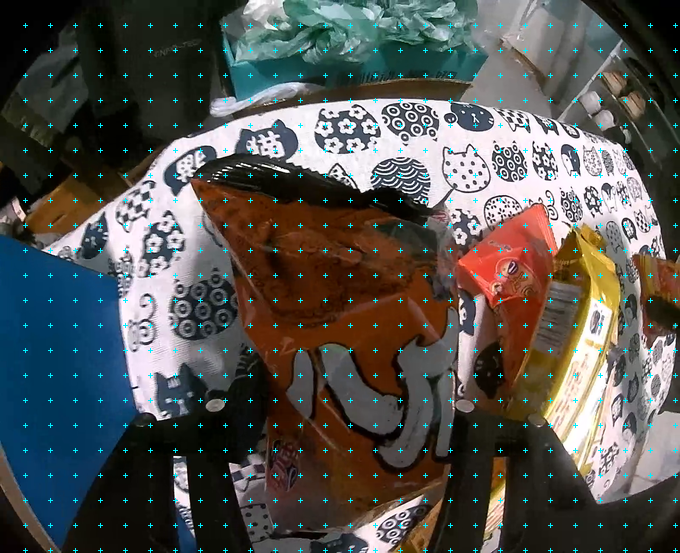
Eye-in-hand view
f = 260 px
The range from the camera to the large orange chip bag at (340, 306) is 0.076 m.
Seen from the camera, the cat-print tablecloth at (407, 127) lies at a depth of 0.148 m.
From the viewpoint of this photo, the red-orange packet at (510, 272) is 0.122 m away.
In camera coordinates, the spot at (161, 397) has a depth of 0.114 m.
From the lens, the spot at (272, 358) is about 0.081 m away.
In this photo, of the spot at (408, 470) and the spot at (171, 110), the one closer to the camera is the spot at (408, 470).
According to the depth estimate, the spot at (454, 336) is 0.073 m from the camera.
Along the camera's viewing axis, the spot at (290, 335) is 0.079 m out.
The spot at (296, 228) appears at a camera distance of 0.077 m.
